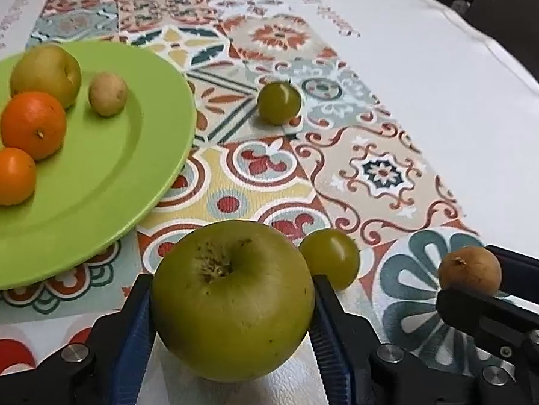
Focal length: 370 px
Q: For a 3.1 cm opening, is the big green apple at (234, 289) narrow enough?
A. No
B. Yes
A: A. No
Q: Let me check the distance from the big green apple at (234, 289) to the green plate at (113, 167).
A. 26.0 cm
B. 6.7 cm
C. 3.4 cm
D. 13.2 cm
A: D. 13.2 cm
